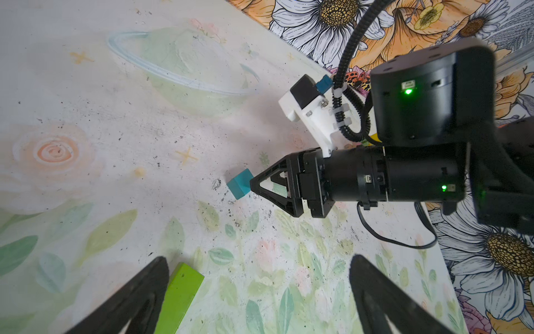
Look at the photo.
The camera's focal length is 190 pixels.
What's the straight-line gap from fingertip to the blue plug near 324,82?
(A) 18.9 cm (B) 8.7 cm (C) 90.1 cm (D) 41.3 cm
A
Project the fingertip-to-green light near 408,91 vector onto the approach axis: how long is it?
(A) 4.4 cm (B) 7.8 cm
B
Relative to my gripper, is the green light near 408,91 on the left or the right?
(A) left (B) right
B
How far away from the fingertips is the white bracket near 315,121?
(A) 69.0 cm (B) 16.3 cm (C) 142.2 cm (D) 33.5 cm
B
